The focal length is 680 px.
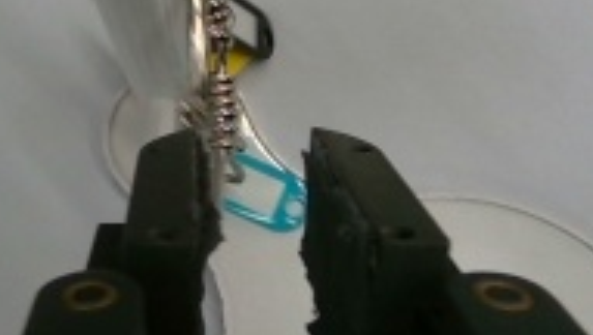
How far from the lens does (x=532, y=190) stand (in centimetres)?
27.4

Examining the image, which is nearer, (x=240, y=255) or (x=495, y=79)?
(x=240, y=255)

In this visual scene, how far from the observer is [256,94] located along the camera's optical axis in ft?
0.892

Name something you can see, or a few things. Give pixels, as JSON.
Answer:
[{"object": "keychain", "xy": [218, 82]}]

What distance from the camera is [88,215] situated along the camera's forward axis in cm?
25.7

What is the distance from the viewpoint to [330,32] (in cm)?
28.0

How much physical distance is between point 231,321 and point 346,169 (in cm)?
16.0

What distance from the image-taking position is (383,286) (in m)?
0.078

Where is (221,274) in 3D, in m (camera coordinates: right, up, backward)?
(-0.027, -0.039, -0.245)

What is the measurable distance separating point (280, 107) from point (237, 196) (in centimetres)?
4.3

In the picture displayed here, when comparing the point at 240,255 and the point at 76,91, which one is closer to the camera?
the point at 240,255

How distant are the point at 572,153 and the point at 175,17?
0.650 feet

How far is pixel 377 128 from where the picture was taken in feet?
0.899

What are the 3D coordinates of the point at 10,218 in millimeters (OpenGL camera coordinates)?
(-113, -20, -254)

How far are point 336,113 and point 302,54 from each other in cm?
2.8

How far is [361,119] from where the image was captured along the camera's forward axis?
27.4 cm

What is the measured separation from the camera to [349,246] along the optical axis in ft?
0.278
